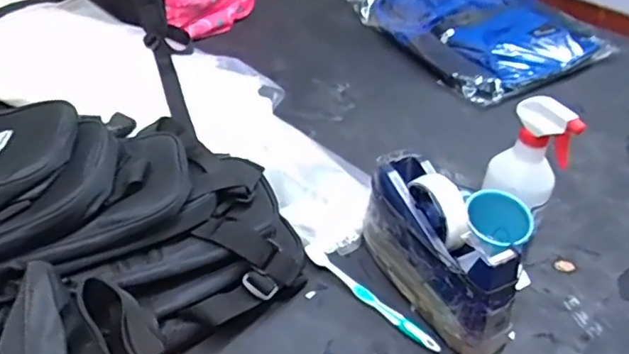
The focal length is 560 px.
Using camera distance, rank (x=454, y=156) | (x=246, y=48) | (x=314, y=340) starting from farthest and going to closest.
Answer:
(x=246, y=48) > (x=454, y=156) > (x=314, y=340)

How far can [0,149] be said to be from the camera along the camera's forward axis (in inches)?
21.05

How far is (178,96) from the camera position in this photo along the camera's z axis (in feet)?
2.618

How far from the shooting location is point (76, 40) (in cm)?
90.2

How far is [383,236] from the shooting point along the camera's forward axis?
62.9cm

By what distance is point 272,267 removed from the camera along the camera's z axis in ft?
1.894

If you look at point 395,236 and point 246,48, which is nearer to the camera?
point 395,236

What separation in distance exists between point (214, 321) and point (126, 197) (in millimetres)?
141

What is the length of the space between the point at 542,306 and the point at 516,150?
0.582 ft

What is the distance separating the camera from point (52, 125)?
0.546m

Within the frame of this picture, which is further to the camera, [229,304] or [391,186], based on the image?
[391,186]

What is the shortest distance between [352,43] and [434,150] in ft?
1.199

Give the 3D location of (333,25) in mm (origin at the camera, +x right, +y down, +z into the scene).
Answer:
(38, -306, 1126)

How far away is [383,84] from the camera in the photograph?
99.0cm

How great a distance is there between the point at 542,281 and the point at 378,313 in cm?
20.3

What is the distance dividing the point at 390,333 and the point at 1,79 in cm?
66.3

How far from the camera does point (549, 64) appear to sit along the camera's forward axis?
1.003 meters

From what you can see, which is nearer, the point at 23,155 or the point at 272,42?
the point at 23,155

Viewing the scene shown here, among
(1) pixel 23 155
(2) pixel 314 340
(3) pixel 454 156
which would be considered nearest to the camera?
(1) pixel 23 155

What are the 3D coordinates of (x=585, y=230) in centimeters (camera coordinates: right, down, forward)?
(34.6, 6.8, 70.1)

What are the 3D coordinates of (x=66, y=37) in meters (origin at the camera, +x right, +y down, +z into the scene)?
(-0.387, -0.218, 0.903)

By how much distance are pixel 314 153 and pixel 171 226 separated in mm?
260

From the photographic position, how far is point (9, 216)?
498 mm
